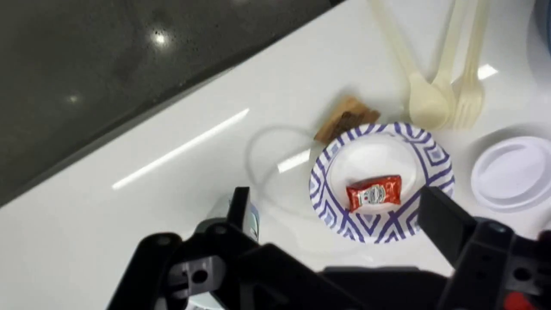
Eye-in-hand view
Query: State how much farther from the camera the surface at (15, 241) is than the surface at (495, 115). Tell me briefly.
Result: About 14.5 cm.
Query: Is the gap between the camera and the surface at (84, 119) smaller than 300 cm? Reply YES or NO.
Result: YES
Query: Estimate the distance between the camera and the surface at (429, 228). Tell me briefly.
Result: Roughly 15.0 cm from the viewpoint.
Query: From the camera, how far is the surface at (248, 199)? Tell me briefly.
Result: I'd estimate 14.2 cm.
